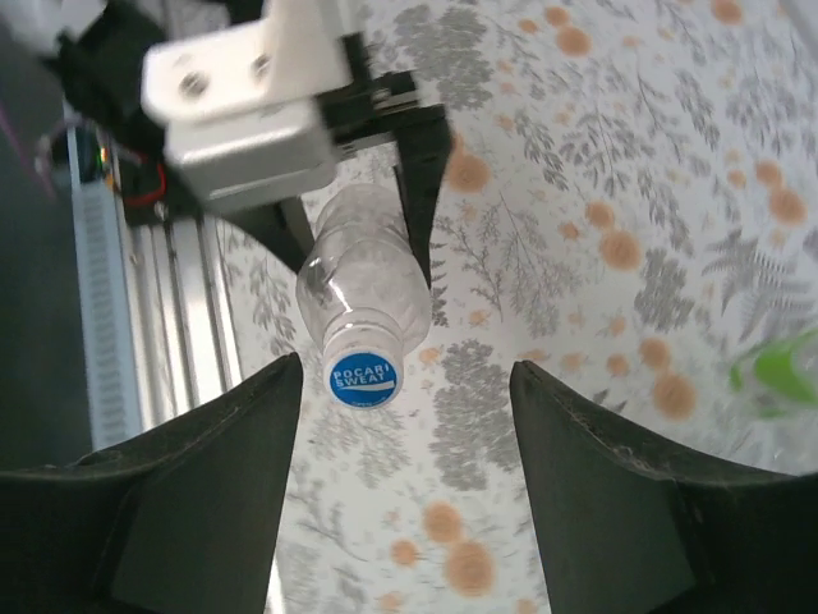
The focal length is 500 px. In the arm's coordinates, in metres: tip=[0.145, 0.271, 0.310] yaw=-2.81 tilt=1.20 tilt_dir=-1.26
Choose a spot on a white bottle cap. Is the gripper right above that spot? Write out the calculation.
White bottle cap: pixel (362, 354)
Where the gripper would land: (400, 389)
Error right in the image ≈ -0.014 m
Error up in the image ≈ 0.010 m
Image right, in the arm's axes = (cos(yaw), sin(yaw)) = (cos(-2.81), sin(-2.81)) = (-0.946, -0.326)
Image up, in the arm's axes = (-sin(yaw), cos(yaw)) = (0.326, -0.946)
Move = error right · image right + error up · image up = -0.014 · (-0.946, -0.326) + 0.010 · (0.326, -0.946) = (0.017, -0.005) m
Goal = tip + move = (0.145, 0.271) + (0.017, -0.005) = (0.162, 0.266) m
Distance to move = √(0.017² + (-0.005)²) = 0.018 m
Lined up (within 0.02 m)? 0.018 < 0.02, so yes
